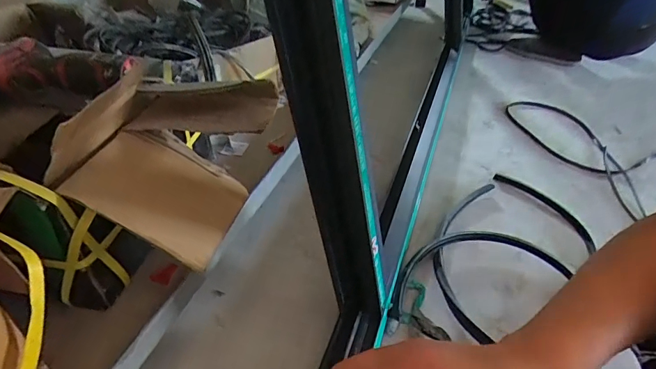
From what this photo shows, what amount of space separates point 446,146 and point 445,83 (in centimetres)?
25.8

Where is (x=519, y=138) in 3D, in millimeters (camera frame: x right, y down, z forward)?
(503, -122, 1111)

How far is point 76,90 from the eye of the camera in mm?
558

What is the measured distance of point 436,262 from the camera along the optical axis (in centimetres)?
75.3

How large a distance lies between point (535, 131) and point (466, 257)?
55.3cm

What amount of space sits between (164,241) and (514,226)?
0.688 meters

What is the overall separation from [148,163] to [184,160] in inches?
1.72

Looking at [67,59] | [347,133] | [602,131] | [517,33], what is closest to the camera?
[347,133]

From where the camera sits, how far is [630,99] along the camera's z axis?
49.85 inches

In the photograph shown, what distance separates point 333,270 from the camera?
0.587 meters

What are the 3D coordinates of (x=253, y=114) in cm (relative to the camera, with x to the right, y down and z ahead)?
(-9.2, -8.6, 52.3)

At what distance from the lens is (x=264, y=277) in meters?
0.729

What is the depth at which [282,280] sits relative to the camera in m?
0.736

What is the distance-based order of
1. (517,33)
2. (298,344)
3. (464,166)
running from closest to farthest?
(298,344) < (464,166) < (517,33)

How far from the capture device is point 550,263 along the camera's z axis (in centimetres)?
75.6

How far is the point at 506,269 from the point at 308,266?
0.359m

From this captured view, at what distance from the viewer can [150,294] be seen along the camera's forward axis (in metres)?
0.563

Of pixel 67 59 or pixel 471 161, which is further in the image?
pixel 471 161

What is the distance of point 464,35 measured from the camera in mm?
1703

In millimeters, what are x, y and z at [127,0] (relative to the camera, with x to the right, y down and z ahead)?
(-573, -525, 1206)

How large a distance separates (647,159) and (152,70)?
113.8 centimetres

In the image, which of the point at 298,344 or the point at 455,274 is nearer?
the point at 298,344
